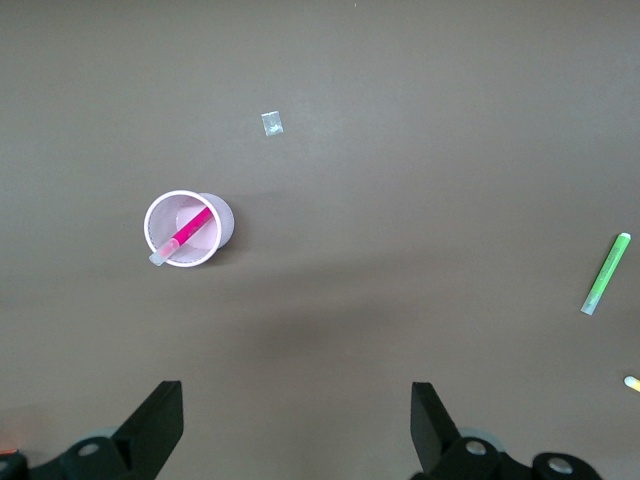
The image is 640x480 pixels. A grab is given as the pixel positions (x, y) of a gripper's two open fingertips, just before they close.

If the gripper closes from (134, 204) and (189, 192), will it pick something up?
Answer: No

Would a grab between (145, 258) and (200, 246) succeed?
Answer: Yes

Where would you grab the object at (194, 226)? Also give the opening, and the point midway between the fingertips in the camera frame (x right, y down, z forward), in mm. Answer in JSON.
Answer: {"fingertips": [[184, 216], [194, 269]], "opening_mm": 67, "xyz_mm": [-165, -1, 479]}

